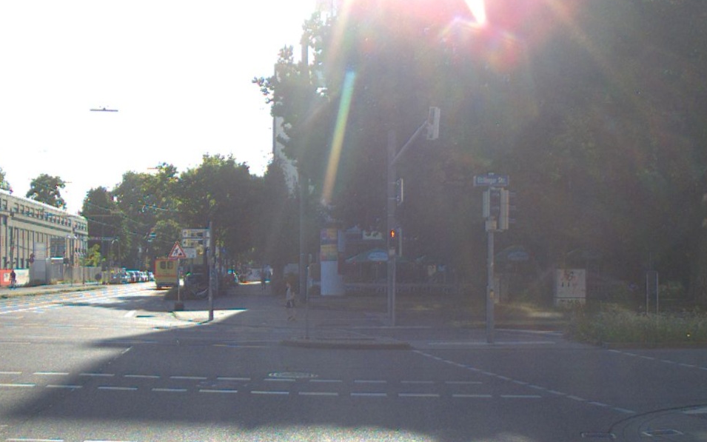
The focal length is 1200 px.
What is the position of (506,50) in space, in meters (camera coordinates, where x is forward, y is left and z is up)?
(46.42, -5.85, 6.21)

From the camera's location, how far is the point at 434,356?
879 inches

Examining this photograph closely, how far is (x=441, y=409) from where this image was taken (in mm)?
14471

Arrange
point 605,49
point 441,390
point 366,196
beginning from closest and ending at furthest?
1. point 441,390
2. point 605,49
3. point 366,196

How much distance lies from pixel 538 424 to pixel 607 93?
97.2ft

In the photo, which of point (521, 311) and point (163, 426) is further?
point (521, 311)

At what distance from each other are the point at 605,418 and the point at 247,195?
206 ft

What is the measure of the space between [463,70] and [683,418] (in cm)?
3484

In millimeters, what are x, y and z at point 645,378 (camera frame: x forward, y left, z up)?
(18614, -4516, -2329)

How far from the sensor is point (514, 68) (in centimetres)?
4274

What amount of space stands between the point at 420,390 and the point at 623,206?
1114 inches

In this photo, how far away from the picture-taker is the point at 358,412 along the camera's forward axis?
13988 millimetres

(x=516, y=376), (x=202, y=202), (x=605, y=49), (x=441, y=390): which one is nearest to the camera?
(x=441, y=390)

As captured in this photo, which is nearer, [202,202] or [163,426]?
[163,426]

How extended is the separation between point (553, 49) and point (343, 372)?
93.6 ft

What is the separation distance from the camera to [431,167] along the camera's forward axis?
147ft

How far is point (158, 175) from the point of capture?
7787cm

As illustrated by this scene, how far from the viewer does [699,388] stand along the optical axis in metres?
17.4

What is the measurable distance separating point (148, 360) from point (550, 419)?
29.6 feet

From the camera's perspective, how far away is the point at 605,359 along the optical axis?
21865 mm

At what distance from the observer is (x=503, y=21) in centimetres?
4443

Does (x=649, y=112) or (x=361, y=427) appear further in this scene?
(x=649, y=112)

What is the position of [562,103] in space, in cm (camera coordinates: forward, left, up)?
(4388, -753, 404)
